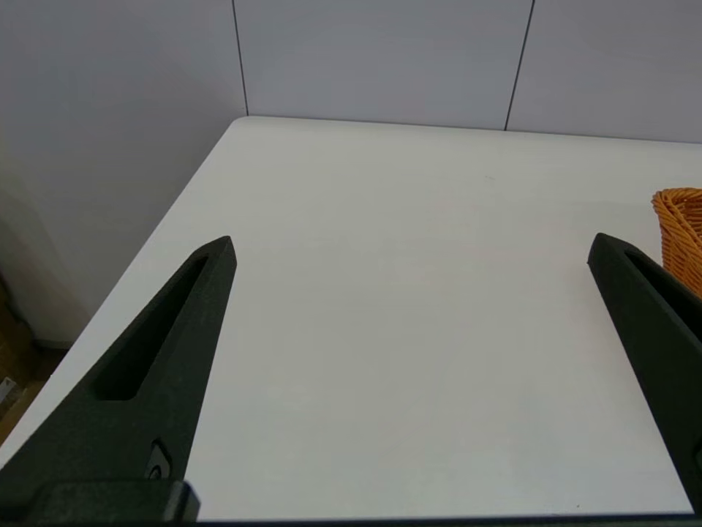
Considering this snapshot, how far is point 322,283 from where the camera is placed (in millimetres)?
424

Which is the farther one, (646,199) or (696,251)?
(646,199)

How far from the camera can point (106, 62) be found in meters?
0.663

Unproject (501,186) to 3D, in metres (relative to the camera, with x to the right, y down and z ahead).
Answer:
(0.182, -0.093, 0.560)

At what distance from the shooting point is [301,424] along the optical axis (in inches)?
12.56

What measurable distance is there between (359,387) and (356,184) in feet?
0.912

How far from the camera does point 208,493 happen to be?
284 millimetres

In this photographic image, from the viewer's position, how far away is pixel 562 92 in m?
0.635

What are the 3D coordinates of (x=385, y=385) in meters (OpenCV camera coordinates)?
(0.026, 0.089, 0.344)

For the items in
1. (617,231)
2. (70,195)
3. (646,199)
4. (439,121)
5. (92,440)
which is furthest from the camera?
(70,195)

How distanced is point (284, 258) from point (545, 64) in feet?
1.465

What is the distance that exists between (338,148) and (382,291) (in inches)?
10.59

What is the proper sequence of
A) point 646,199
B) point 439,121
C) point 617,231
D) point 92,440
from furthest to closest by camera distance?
point 439,121, point 646,199, point 617,231, point 92,440

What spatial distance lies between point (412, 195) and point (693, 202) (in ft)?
0.902

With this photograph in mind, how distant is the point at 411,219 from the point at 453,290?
0.372 feet

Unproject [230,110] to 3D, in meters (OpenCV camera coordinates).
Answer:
(-0.171, -0.219, 0.690)

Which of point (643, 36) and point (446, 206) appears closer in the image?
point (446, 206)

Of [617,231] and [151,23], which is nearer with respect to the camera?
[617,231]

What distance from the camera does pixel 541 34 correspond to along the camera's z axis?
59.1 centimetres

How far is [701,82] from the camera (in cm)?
60.9

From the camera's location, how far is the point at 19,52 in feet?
2.194

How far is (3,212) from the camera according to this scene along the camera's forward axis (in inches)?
34.00

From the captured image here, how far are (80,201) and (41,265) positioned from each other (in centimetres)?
20.6
